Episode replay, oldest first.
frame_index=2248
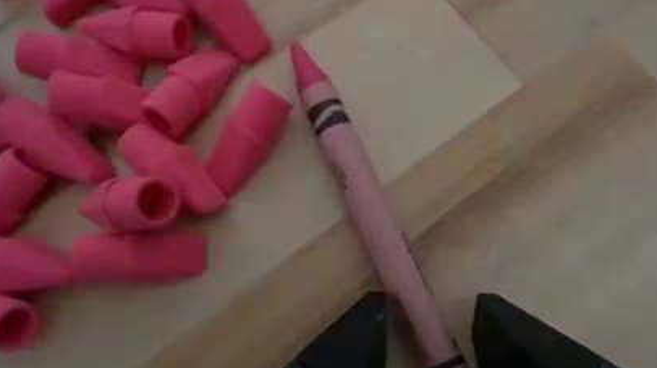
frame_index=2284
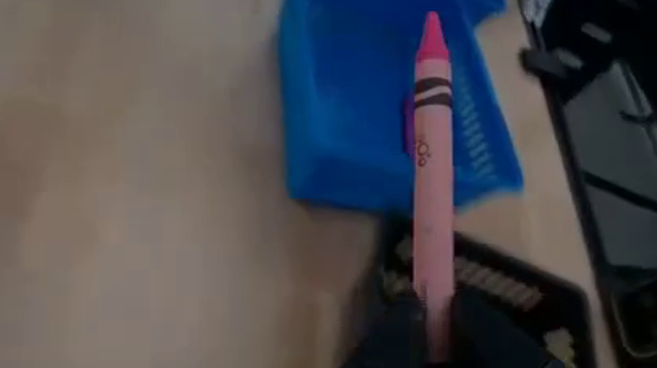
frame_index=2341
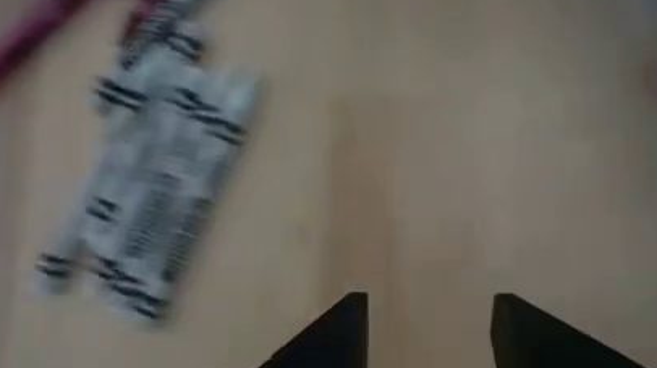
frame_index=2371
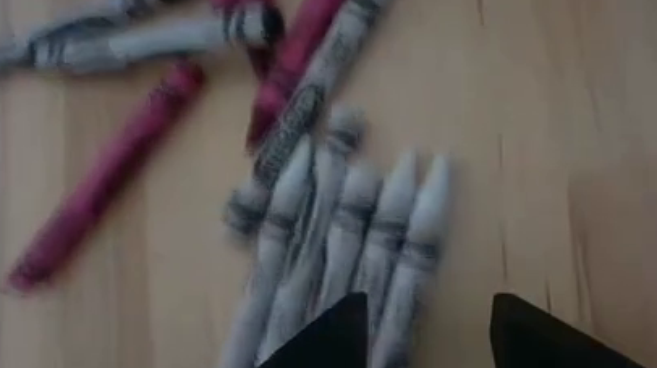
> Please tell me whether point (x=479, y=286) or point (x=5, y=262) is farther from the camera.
point (x=5, y=262)
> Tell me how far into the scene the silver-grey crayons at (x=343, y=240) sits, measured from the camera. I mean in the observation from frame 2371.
about 124 millimetres
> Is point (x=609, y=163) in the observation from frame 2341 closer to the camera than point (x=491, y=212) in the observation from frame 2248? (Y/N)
N
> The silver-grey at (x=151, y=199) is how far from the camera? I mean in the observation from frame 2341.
about 178 millimetres
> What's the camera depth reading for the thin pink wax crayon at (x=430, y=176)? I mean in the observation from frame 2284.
about 117 millimetres
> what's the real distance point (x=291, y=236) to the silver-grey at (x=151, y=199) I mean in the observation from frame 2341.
about 48 millimetres
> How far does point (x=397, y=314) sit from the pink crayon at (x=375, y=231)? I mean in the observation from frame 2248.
about 18 millimetres
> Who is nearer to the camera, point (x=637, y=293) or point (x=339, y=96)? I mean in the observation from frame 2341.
point (x=637, y=293)
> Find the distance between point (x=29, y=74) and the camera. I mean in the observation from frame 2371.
about 176 millimetres
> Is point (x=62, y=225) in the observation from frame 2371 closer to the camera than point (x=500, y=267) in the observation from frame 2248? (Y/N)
N
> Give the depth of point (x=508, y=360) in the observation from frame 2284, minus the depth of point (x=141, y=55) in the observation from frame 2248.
-54 millimetres
